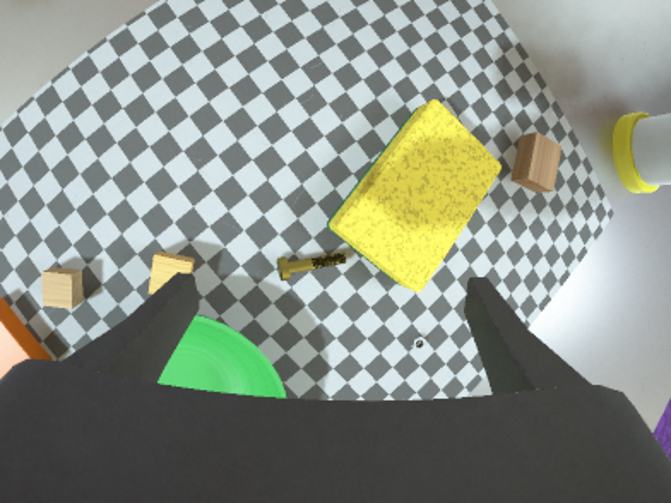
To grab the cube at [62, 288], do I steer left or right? From what I can see, left.
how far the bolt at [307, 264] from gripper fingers It measures 140 millimeters.
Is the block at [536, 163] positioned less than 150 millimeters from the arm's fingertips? no
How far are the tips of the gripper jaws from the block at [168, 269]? 141 millimeters, roughly.
